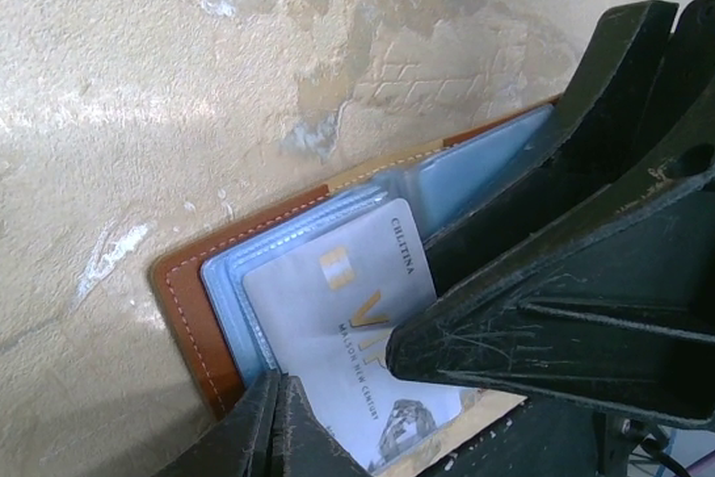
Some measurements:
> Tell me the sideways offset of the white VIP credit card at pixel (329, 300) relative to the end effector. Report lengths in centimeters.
1.5 cm right, roughly.
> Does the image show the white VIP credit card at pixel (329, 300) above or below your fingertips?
In the image, the white VIP credit card at pixel (329, 300) is above the fingertips.
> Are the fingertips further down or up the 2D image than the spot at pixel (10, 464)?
In the 2D image, the fingertips appear further up.
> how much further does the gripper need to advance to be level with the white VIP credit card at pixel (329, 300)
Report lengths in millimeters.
17 mm along the approach axis.
